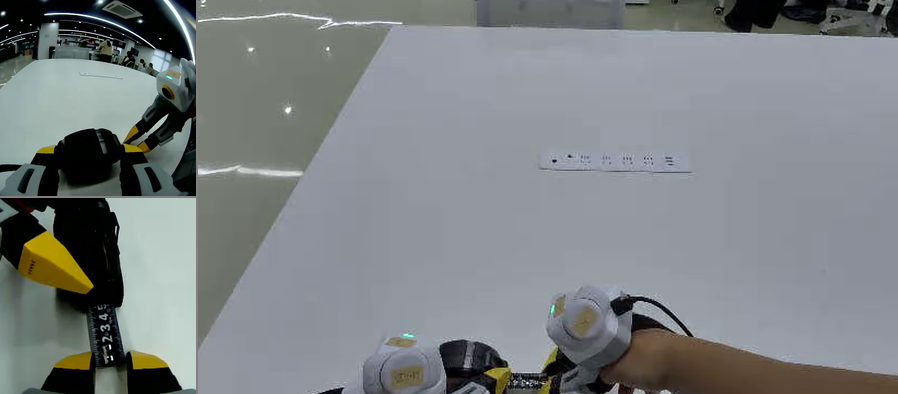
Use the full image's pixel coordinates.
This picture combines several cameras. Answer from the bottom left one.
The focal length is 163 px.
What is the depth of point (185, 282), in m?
0.16
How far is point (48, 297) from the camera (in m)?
0.17
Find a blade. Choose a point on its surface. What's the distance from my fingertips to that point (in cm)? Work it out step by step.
Where the fingertips would meet: at (116, 350), depth ≈ 12.5 cm
Blade: at (104, 327), depth ≈ 12.7 cm
Forward = object depth - fingertip depth = 12.7 - 12.5 = 0.2 cm
Right of the fingertips ≈ -1.0 cm
Down from the fingertips ≈ -2.0 cm
Straight-line distance = sqrt(forward^2 + right^2 + down^2) = sqrt(0.2^2 + (-1.0)^2 + (-2.0)^2) = 2.2 cm
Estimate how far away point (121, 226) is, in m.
0.22
